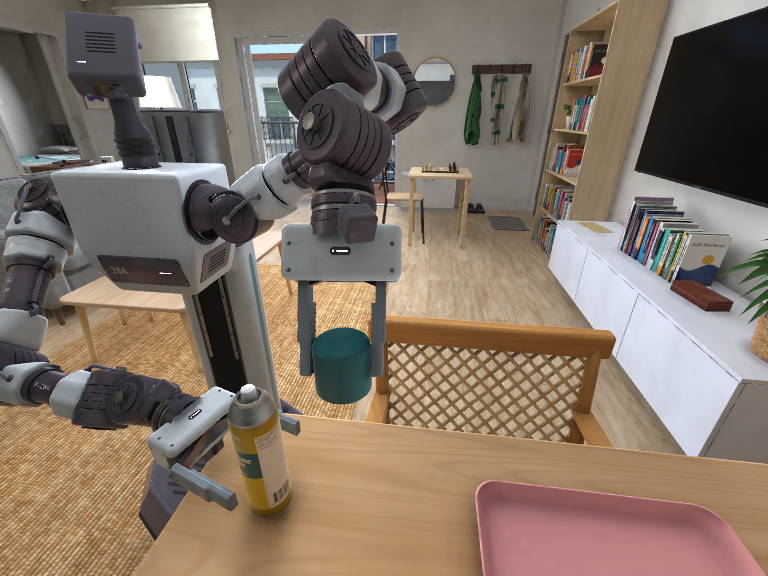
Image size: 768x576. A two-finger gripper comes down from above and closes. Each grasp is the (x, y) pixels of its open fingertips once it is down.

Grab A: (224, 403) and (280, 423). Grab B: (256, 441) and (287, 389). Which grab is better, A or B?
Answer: A

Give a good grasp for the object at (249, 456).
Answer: [[219, 412], [280, 416]]

